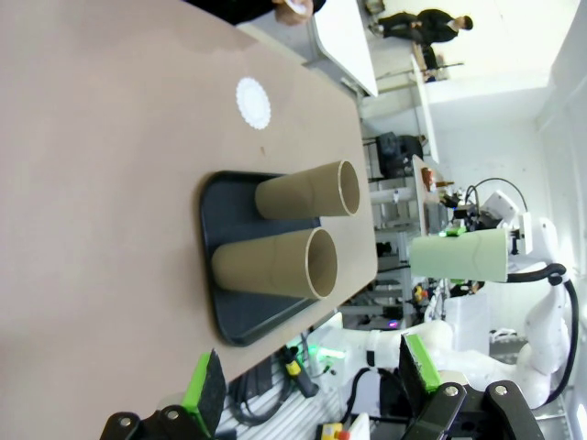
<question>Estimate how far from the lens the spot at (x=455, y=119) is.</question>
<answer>The depth is 368.9 cm.</answer>
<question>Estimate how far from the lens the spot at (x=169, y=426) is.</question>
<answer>The depth is 8.5 cm.</answer>
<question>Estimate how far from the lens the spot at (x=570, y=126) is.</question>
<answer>The depth is 277.7 cm.</answer>
